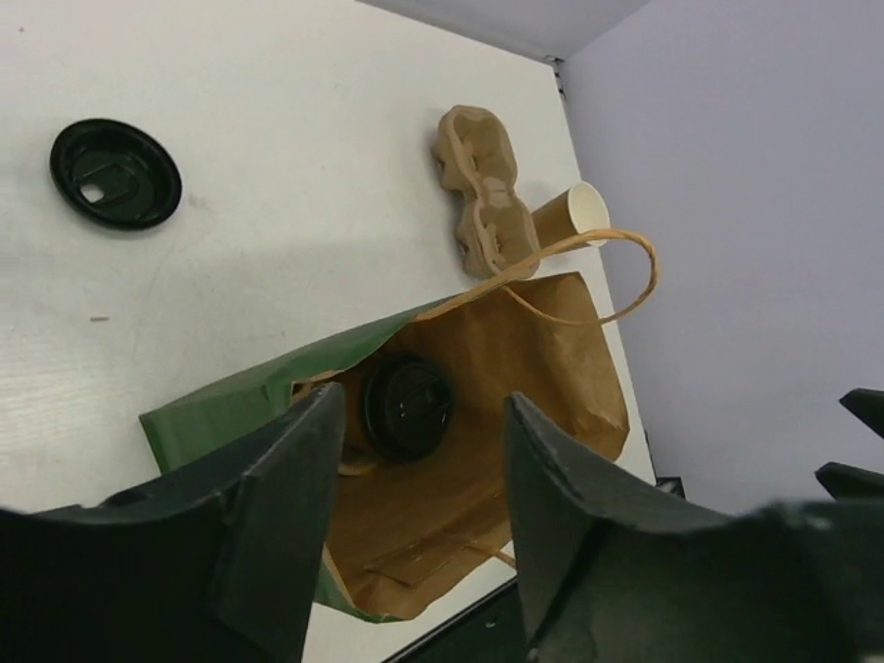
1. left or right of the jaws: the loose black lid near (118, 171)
left
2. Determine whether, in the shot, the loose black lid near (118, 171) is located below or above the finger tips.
above
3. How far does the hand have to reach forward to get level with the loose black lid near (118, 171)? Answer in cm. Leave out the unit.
28.8
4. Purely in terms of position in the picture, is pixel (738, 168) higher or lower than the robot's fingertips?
higher
